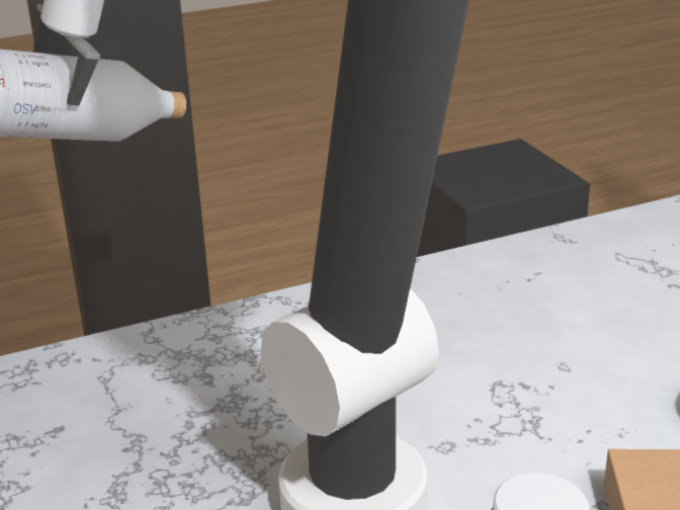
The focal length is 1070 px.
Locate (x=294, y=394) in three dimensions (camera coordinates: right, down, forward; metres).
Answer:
(-0.036, 0.111, 0.847)

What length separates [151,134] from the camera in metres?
1.596

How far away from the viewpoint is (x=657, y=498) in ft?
2.858

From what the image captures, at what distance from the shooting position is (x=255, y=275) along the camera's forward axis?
273.3 cm

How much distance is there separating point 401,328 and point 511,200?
1.265 m

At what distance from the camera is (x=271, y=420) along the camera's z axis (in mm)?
1045

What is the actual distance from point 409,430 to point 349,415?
21.9cm

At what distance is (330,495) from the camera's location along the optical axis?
895 millimetres

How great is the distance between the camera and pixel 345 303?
0.785 meters

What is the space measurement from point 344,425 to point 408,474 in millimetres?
107

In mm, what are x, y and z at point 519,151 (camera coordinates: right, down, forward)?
(381, -220, 2260)

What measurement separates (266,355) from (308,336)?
2.79 inches

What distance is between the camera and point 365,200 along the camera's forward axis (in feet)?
2.384

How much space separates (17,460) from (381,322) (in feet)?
1.366

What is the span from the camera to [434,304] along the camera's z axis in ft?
4.027

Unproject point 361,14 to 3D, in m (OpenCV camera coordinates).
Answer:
(0.013, -0.148, 0.657)

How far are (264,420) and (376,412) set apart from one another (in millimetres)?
220

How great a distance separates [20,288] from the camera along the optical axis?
270.8 cm
